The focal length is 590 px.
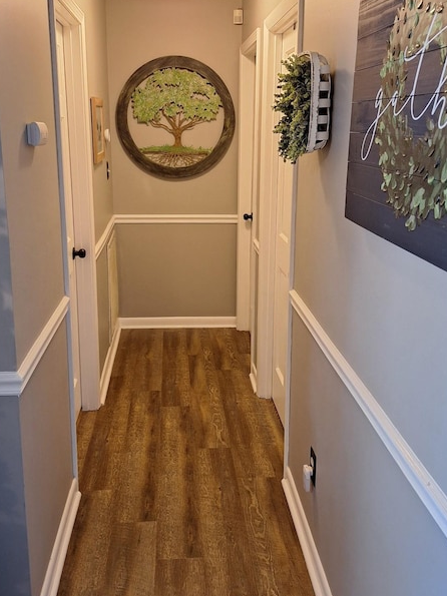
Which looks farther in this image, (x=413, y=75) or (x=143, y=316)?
(x=143, y=316)

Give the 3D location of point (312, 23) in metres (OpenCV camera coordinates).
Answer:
(0.31, -0.97, 2.05)

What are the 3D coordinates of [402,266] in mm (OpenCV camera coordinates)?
(378, -67, 1263)

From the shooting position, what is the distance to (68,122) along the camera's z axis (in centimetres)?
280

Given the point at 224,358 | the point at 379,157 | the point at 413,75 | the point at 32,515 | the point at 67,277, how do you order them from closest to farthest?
the point at 413,75 → the point at 379,157 → the point at 32,515 → the point at 67,277 → the point at 224,358

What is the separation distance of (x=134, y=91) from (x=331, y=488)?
3.12m

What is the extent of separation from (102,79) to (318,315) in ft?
8.09

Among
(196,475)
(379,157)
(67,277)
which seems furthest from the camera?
(196,475)

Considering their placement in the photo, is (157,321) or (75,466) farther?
(157,321)

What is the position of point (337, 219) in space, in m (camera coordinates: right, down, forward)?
(0.34, -0.24, 1.77)

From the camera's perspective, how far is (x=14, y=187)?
5.12ft

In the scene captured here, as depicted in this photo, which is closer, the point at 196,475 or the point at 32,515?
the point at 32,515

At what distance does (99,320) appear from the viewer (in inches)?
135

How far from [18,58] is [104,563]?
1743 millimetres

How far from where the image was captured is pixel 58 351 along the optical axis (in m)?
2.16

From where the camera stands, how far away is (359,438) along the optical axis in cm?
161

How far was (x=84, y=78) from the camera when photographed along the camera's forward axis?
9.35 feet

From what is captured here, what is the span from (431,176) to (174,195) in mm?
3380

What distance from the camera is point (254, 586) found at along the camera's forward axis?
6.88 ft

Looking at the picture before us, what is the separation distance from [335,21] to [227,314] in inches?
119

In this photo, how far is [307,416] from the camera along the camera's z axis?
221cm

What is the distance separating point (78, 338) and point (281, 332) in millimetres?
1088

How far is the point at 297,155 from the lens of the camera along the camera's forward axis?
75.3 inches
